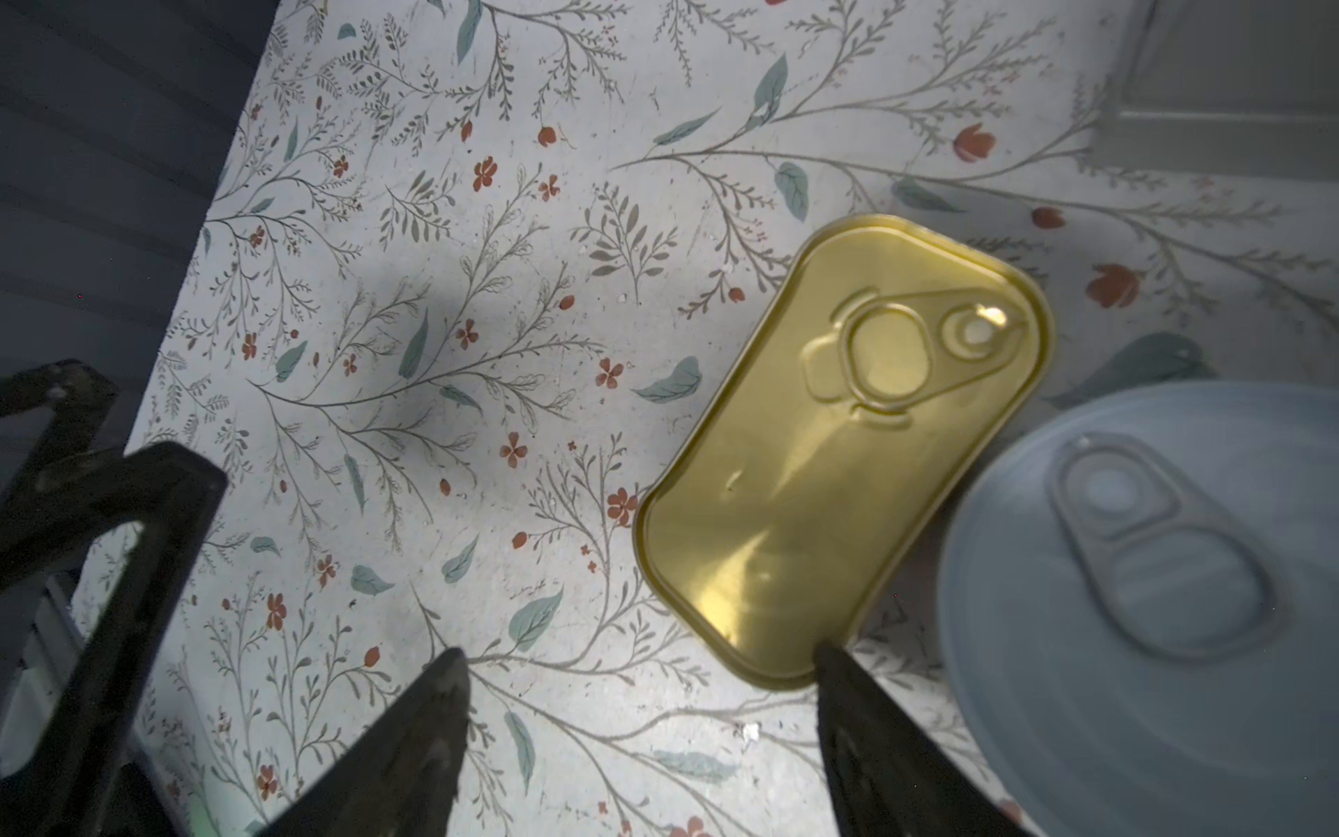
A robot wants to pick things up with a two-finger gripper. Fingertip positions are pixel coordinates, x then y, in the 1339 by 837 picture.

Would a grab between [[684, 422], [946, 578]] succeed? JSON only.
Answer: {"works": true}

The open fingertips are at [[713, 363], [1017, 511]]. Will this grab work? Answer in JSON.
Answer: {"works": true}

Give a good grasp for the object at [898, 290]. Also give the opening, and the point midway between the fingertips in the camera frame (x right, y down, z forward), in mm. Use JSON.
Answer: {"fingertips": [[719, 380], [957, 550]], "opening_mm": 76, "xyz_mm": [51, 13, 134]}

